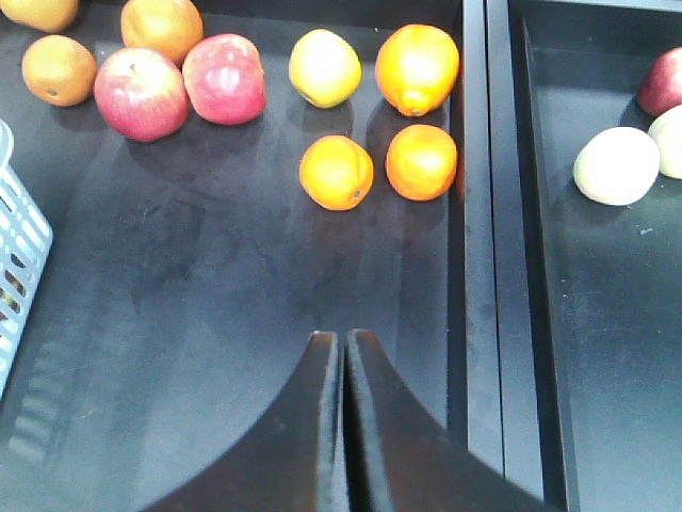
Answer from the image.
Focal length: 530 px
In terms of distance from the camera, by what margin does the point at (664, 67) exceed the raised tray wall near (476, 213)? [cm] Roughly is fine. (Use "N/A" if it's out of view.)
About 12 cm.
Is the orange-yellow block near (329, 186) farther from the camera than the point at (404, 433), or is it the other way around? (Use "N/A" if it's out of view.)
N/A
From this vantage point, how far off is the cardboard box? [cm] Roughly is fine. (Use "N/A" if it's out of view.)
N/A
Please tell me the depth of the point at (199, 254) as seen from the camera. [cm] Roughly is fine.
The point at (199, 254) sits about 53 cm away.
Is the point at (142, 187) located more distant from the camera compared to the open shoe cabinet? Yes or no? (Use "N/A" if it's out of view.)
N/A
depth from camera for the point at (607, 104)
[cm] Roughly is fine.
Around 64 cm.
